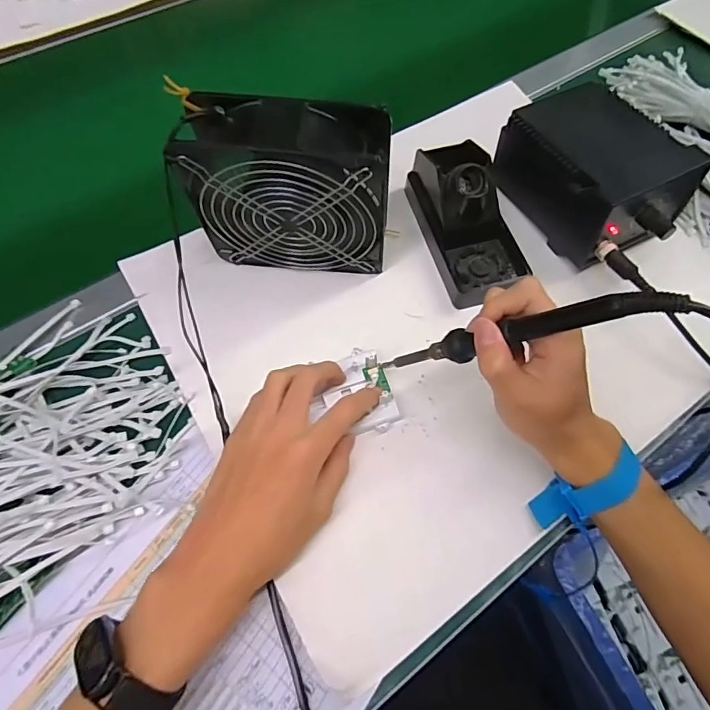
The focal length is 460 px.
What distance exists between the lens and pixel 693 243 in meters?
0.419

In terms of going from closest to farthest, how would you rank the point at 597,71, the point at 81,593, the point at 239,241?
1. the point at 81,593
2. the point at 239,241
3. the point at 597,71

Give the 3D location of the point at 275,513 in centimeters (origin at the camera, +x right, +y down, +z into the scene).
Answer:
(-4.6, 9.0, 28.8)

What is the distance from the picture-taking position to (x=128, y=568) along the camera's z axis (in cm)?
34.2

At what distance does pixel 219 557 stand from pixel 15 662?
0.510 feet

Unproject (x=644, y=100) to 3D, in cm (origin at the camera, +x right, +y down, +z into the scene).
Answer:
(31.4, -27.7, 45.4)

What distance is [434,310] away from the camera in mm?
402

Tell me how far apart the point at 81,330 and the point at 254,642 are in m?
0.278

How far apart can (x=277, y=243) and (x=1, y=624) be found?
1.015ft

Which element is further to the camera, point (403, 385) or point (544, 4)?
point (544, 4)

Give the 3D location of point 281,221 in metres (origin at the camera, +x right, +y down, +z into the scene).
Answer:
(-0.057, -0.107, 0.355)

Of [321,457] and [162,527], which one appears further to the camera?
[162,527]

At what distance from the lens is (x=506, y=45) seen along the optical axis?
0.915m

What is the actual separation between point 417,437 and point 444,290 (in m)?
0.133

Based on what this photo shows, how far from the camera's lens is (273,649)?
1.038 ft

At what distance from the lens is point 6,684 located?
12.54 inches

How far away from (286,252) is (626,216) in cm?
29.6

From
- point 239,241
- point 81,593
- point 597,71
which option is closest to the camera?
point 81,593

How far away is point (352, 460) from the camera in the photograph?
1.170 ft

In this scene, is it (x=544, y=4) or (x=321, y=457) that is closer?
(x=321, y=457)

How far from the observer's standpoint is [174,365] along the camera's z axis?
396 mm

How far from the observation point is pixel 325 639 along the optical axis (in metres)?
0.308

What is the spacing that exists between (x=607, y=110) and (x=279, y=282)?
343mm
